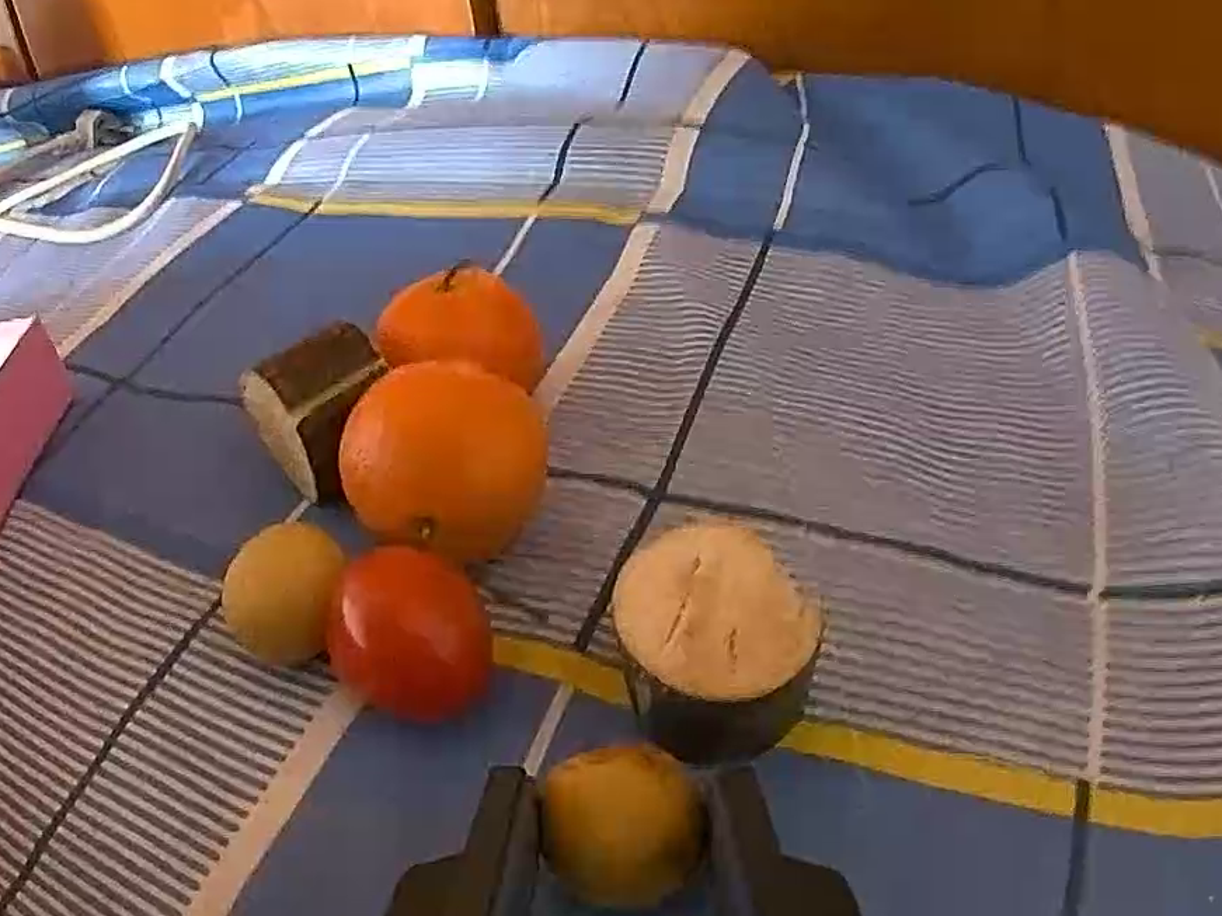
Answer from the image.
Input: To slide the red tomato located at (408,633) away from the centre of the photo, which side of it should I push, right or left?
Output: Right.
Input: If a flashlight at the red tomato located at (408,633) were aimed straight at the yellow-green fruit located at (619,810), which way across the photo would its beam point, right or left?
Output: Right.
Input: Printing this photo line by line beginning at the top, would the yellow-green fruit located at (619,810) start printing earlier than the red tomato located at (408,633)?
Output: No.
